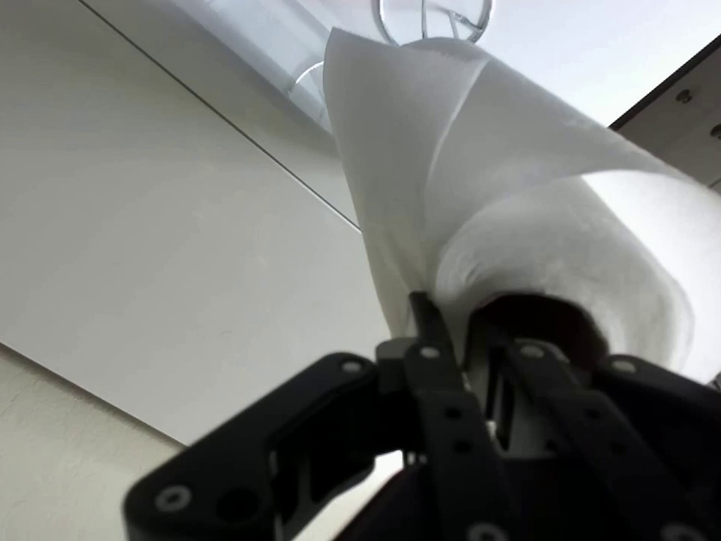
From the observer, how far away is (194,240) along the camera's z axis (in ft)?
1.477

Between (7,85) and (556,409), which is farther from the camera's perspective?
(7,85)

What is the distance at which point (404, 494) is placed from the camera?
87 millimetres

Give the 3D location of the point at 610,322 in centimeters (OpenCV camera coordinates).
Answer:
(6.7, 1.4, 15.1)

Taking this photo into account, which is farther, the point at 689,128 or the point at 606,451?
the point at 689,128

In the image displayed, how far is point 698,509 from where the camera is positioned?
0.244 feet

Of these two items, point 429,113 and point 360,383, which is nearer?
point 360,383

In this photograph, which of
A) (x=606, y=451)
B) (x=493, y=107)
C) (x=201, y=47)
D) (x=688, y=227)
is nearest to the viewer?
(x=606, y=451)

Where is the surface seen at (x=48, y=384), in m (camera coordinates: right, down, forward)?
(-0.348, 0.127, 0.605)

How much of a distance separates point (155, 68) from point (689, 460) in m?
0.372

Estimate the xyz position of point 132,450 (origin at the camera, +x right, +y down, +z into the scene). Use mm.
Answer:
(-263, 207, 627)

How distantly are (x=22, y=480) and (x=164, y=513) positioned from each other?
0.585 m

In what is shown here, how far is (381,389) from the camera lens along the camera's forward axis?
0.399ft

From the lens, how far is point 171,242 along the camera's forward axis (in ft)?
1.485

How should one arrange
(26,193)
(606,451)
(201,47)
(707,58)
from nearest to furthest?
(606,451) < (201,47) < (26,193) < (707,58)

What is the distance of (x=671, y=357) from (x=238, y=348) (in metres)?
0.420

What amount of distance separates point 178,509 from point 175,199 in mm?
378

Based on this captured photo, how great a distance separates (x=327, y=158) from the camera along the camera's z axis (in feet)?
1.323

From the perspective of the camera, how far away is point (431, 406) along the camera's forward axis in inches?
3.92

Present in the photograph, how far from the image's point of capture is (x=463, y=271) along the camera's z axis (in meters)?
0.151

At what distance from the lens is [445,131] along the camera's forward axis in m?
0.172

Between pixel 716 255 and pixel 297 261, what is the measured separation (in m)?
0.339

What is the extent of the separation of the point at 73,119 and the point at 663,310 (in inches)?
15.62
